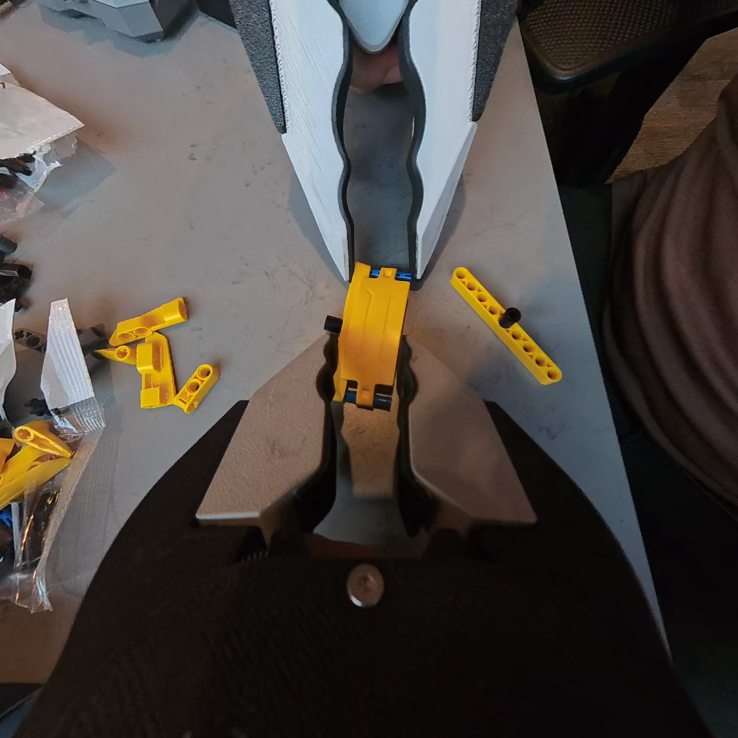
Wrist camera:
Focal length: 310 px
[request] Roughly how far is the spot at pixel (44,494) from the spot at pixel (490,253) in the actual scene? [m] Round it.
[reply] Estimated: 0.24 meters.
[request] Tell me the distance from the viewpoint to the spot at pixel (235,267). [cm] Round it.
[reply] 17 centimeters from the camera.
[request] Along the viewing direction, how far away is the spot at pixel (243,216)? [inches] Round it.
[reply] The spot at pixel (243,216) sits about 7 inches away.
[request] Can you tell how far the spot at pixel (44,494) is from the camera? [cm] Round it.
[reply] Looks like 14 centimeters.
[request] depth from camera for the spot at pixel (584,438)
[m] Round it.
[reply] I'd say 0.14 meters.
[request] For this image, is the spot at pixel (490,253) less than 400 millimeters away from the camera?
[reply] yes
